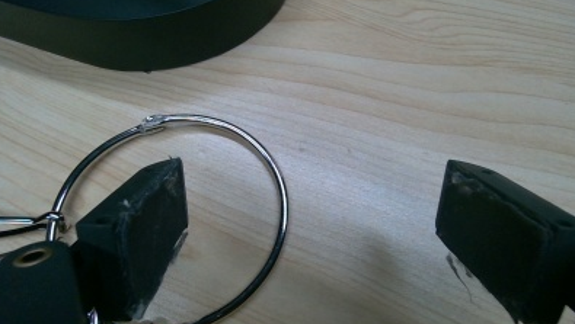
**Question:** Tell me if the tray wall at pixel (123,45) is beyond 320 millimeters from the camera.
**Answer:** No

**Question:** Tell me if the point at (57,29) is beyond 50 millimeters from the camera.
**Answer:** Yes

**Question:** Tell me if the point at (507,211) is beyond 38 millimeters from the camera.
**Answer:** Yes

**Question:** Tell me if the point at (178,220) is beyond 120 millimeters from the camera.
**Answer:** No

**Question:** Tell me if the point at (367,42) is beyond 260 millimeters from the camera.
**Answer:** No

